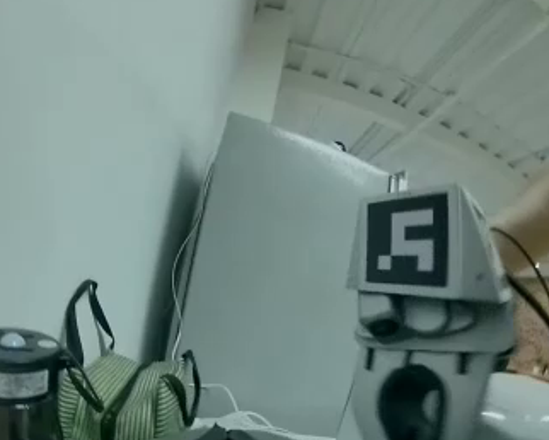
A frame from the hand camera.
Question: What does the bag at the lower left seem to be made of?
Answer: It seems to be made of fabric.

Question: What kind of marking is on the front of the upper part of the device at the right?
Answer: A black-and-white square marker

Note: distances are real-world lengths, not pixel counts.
Question: what is distance between pixel [19, 142] and pixel [169, 210]
Answer: around 21.2in

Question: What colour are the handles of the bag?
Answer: The bag's handles are black.

Question: Any idea how far pixel [323, 280] is from pixel [5, 258]?
Answer: around 24.6in

Question: how far pixel [254, 341] from pixel [287, 173]
Answer: around 16.7in

Question: Calculate the distance from the green striped bag at [128, 399] to pixel [213, 210].
Answer: around 17.1in

